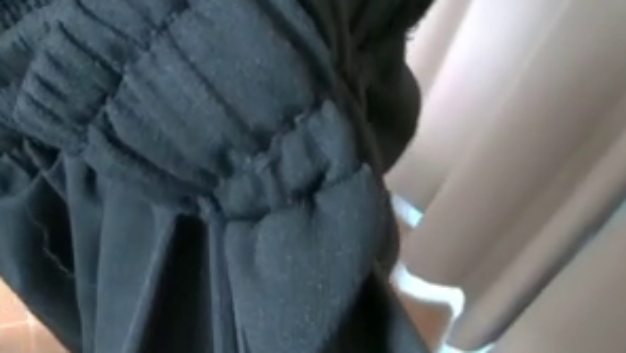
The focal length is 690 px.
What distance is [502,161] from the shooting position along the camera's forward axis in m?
1.161

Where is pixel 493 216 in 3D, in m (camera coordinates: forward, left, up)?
(1.255, -0.305, -0.071)

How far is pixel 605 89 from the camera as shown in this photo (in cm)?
99.7

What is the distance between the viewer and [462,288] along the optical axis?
4.664ft

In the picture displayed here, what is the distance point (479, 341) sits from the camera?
130.2 centimetres

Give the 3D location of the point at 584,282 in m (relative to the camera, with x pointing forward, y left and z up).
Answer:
(1.021, -0.370, -0.148)

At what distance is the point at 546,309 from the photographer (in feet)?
3.608

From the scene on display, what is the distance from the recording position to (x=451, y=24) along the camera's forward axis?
1.236 m

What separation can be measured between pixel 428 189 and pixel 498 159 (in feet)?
0.991

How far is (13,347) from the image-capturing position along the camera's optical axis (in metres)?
1.172

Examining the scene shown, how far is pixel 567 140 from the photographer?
3.544 ft

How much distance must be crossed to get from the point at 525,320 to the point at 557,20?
1.531 ft

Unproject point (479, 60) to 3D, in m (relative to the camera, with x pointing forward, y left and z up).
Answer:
(1.200, -0.266, 0.192)

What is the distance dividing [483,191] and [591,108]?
9.84 inches

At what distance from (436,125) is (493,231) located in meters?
0.227

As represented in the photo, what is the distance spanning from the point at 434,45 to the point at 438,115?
5.16 inches

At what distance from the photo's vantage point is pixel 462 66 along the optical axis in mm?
1245

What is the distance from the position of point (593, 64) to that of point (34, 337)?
1009 mm
